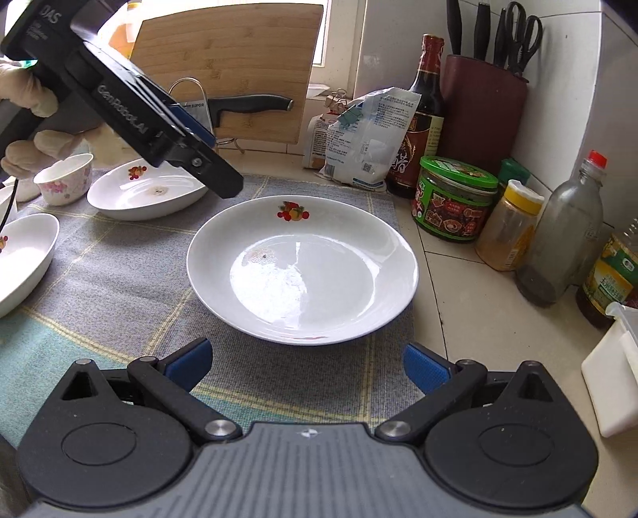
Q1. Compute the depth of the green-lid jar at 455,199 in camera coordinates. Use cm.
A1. 28.9 centimetres

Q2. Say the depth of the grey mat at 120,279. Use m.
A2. 0.223 metres

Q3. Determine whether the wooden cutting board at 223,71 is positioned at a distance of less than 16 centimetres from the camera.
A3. No

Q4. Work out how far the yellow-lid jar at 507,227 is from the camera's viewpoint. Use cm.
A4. 26.4 centimetres

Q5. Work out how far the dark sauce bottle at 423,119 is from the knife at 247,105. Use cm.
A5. 24.0 centimetres

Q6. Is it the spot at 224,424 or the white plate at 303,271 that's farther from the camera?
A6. The white plate at 303,271

